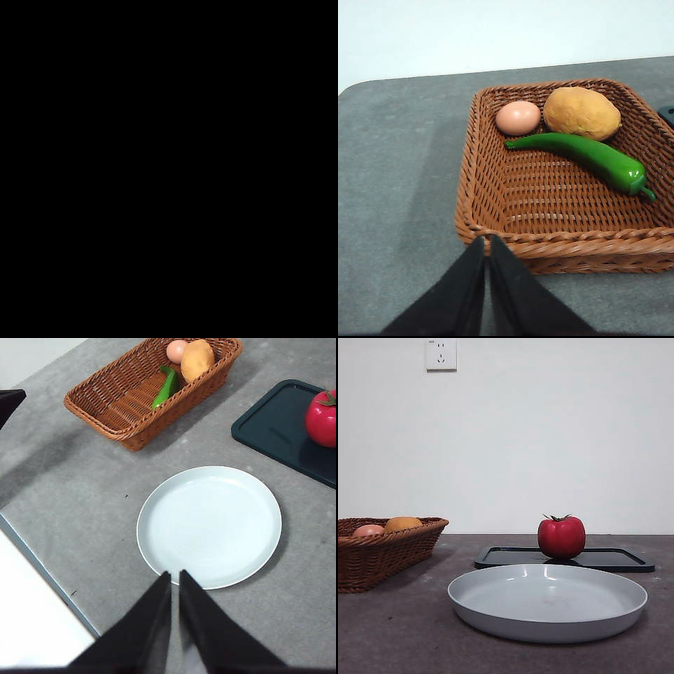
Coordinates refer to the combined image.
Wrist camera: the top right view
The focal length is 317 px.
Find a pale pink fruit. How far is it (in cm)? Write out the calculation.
Position in the image: (518, 117)
Edge pixels: (495, 118), (540, 118)
Size in pixels = 540 - 495 = 45 px
Actual size: about 5.7 cm
Depth = focal length * actual size / size in pixels = 317 * 5.7 / 45 = 40.2 cm
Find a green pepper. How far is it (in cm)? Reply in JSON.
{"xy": [587, 158], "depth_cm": 32.2}
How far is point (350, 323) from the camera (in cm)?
22.4
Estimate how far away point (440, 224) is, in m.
0.302
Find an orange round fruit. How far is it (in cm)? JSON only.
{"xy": [581, 112], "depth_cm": 35.7}
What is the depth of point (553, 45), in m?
0.672
